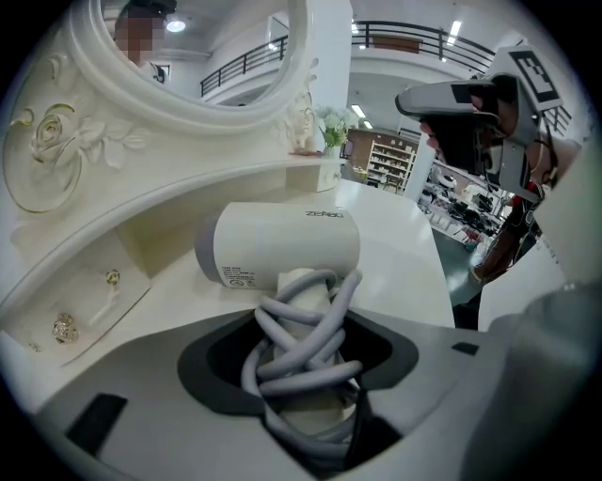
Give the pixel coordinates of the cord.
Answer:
(313,341)

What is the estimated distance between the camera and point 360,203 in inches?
13.43

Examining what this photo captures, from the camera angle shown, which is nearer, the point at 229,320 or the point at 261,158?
the point at 229,320

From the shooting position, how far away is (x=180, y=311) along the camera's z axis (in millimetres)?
102

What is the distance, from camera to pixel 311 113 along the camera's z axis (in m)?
0.366

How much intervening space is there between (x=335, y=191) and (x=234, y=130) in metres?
0.308

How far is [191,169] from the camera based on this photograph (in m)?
0.183

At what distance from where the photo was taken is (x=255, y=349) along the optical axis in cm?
7.2

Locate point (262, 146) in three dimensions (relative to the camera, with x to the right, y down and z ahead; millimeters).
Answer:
(-85, -219, 287)

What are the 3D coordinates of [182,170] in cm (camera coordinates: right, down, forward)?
(-18.3, -10.9, 17.0)

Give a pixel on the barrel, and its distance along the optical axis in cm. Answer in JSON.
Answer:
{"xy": [281, 247], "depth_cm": 9.0}

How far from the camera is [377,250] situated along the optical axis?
0.187 metres

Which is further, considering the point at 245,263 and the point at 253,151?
the point at 253,151

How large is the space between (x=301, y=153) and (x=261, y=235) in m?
0.374

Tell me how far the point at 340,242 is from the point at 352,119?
0.526 m

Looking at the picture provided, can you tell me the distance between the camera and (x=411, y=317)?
104 millimetres

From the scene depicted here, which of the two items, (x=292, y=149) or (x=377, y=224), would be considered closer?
(x=377, y=224)

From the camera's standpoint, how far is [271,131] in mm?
286

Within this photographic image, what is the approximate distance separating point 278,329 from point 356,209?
0.294 m
